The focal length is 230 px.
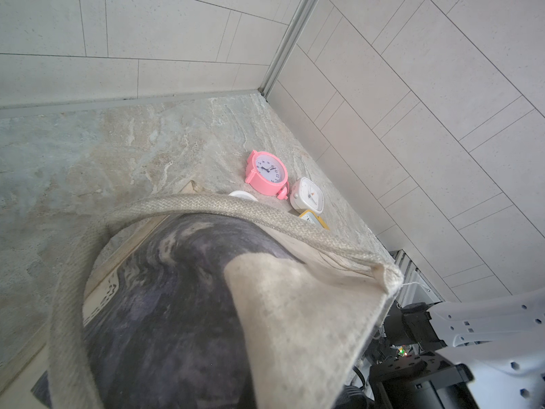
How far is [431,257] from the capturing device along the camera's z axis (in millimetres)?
715

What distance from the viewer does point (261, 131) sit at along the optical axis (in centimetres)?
69.7

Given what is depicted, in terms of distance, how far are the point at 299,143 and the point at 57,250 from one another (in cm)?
64.8

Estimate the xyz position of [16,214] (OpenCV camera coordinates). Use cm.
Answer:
(-35.2, 1.2, 31.5)

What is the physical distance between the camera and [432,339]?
41.4 cm

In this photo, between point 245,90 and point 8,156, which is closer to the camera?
point 8,156

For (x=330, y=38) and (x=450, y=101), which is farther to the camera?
(x=330, y=38)

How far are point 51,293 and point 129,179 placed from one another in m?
0.200

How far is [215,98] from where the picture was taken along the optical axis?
66.4 centimetres

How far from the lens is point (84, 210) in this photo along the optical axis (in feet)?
1.176

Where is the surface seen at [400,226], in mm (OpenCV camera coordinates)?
(415, 68, 735)

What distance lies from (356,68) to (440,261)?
0.602 meters

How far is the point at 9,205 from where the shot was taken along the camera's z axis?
31.6 centimetres

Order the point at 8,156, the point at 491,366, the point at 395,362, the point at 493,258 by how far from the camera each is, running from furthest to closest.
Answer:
1. the point at 493,258
2. the point at 8,156
3. the point at 395,362
4. the point at 491,366

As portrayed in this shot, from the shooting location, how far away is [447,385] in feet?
0.628

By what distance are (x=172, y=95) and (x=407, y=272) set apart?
0.826 m

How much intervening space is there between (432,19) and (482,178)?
375mm

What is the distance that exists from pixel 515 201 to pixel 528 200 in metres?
0.022

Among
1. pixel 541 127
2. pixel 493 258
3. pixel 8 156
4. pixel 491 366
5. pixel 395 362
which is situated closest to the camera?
pixel 491 366

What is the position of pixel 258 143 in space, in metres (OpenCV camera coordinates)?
(-0.042, -0.161, 0.660)

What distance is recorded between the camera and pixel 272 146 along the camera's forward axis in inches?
27.16

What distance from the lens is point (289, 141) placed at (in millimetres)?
748
